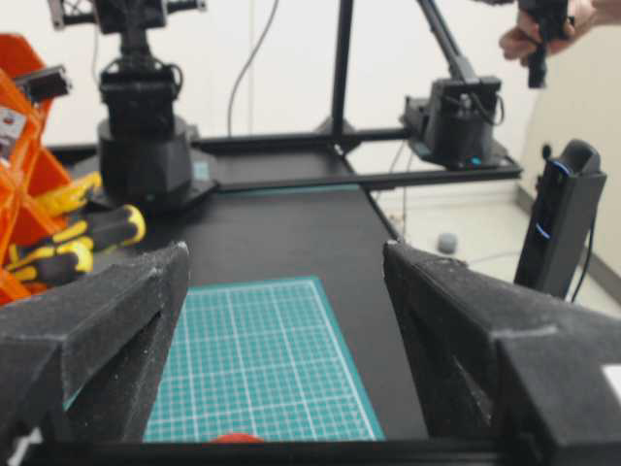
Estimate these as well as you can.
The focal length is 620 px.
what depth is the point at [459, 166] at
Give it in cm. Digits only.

93.9

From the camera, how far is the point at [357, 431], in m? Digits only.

0.538

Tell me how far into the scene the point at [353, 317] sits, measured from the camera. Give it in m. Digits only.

0.670

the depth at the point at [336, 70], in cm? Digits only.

95.7

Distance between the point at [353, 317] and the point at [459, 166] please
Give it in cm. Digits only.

37.9

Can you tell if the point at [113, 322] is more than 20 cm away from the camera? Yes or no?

No

